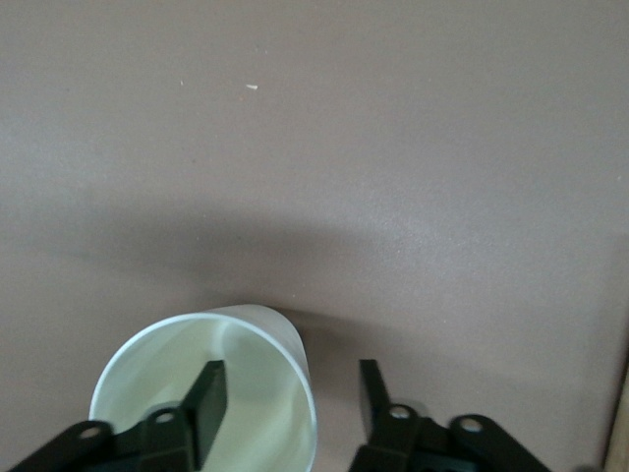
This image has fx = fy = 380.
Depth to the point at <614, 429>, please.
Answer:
189 mm
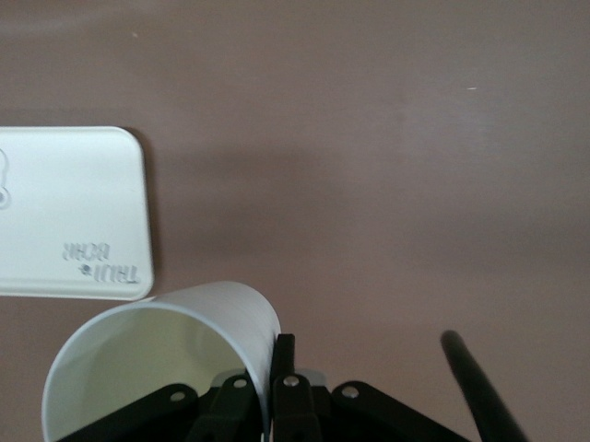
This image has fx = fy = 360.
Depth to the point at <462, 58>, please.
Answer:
377 mm
